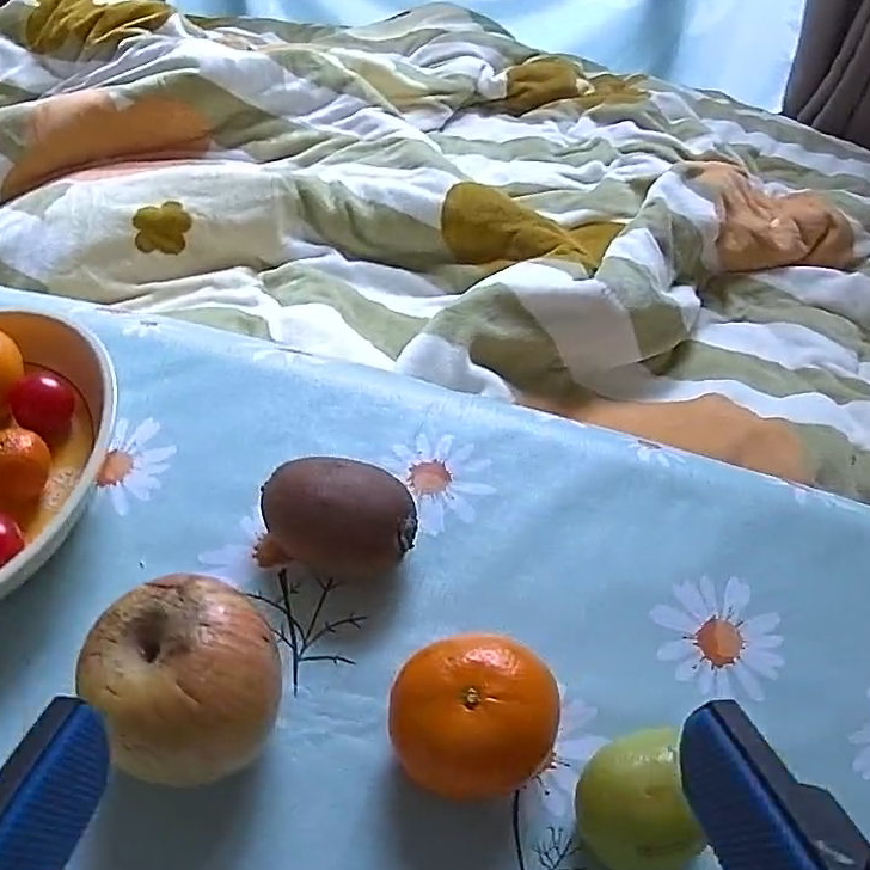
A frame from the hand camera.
[request] If the arm swaps the places of the orange seen at (x=476, y=704) and the brown kiwi, which way does the orange seen at (x=476, y=704) travel in the image, left or right?
Options: left | right
[reply] left
[request] In a pixel editor, which arrow, right or left, would you hold to drag a marker placed on the brown kiwi over to the orange seen at (x=476, y=704)?
Options: left | right
[reply] right
[request] Which direction, left or right, would you tug the green apple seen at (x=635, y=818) to get it farther from the middle of the image?
Options: right | left
[reply] right
[request] Swinging the camera to the left, is the green apple lost from view earlier or later than the middle of the current shot?
Options: earlier | later
[reply] earlier
